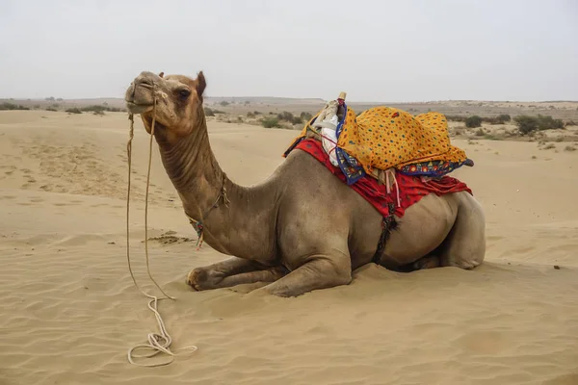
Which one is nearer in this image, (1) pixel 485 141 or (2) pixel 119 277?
(2) pixel 119 277

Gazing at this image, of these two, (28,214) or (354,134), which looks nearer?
(354,134)

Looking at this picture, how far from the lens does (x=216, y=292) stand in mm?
5293

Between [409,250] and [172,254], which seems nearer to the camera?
[409,250]

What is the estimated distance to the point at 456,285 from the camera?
5.49m

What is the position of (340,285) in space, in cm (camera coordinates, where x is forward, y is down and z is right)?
(525, 81, 45)

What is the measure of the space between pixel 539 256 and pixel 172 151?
5.79 metres

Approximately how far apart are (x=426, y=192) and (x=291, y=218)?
4.86 feet

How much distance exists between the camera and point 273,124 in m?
32.8

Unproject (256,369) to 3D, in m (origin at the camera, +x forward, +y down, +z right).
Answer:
(3.61, 1.06, -0.19)

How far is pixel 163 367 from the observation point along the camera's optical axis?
3.68 meters

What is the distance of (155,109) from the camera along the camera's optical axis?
14.1 ft

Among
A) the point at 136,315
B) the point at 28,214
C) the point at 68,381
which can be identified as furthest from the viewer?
the point at 28,214

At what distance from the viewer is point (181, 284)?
18.9ft

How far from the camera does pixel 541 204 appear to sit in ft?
49.2

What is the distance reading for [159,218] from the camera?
445 inches

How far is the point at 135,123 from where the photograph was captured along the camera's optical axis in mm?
28688

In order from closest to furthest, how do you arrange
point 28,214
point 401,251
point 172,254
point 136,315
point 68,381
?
point 68,381 < point 136,315 < point 401,251 < point 172,254 < point 28,214

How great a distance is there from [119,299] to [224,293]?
0.93 metres

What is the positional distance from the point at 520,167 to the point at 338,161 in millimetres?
15357

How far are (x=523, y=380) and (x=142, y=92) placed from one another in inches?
119

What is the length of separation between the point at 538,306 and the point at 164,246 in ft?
16.2

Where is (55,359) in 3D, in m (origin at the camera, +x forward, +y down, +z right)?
(3.76, 1.04, -1.45)
